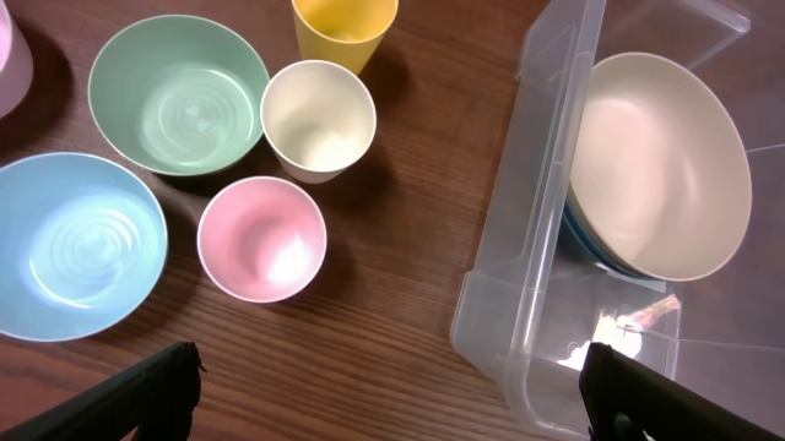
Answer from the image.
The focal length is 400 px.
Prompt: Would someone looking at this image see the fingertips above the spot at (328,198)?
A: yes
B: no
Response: B

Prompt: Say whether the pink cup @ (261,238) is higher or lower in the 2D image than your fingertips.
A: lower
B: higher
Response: B

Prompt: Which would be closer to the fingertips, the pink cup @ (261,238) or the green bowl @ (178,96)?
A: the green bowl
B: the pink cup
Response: B

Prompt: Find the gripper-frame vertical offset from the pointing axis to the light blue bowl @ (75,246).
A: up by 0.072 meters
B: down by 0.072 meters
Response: B

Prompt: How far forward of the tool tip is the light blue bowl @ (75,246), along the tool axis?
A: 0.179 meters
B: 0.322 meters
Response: A

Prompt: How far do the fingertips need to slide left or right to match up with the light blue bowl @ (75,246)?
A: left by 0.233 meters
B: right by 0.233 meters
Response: A

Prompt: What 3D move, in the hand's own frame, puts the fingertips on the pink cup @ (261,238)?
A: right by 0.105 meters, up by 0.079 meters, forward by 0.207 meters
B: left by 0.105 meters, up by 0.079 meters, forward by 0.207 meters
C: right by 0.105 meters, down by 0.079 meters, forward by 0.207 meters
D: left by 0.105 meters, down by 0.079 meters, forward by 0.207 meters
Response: D

